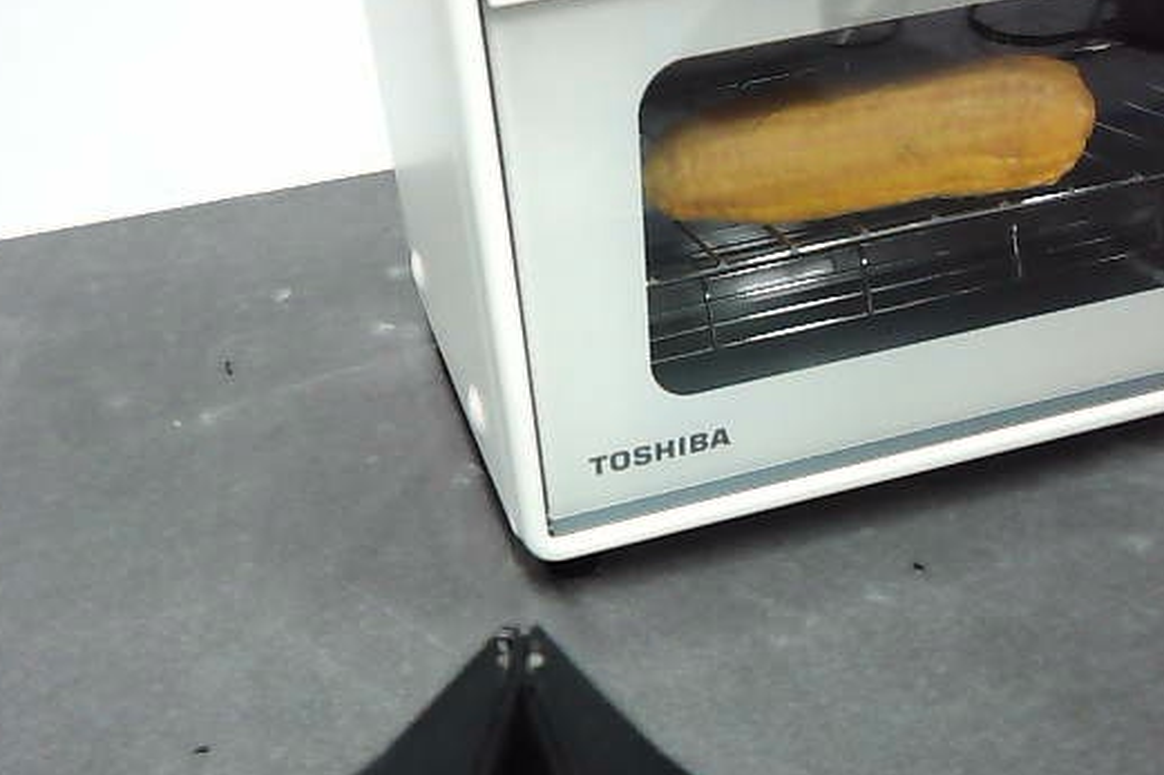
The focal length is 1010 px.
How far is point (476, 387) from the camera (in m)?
0.304
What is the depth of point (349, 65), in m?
0.670
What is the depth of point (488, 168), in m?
0.225
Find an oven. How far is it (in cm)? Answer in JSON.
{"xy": [669, 365], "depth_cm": 27.6}
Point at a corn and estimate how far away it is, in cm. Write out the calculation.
Position in the image: (1002, 121)
Edges: (861, 90), (878, 207)
Apparent size = sqrt((878 - 861)^2 + (207 - 90)^2) = 118 px
Physical size: about 3.2 cm
Depth = focal length * physical size / apparent size = 1010 * 3.2 / 118 = 27.4 cm
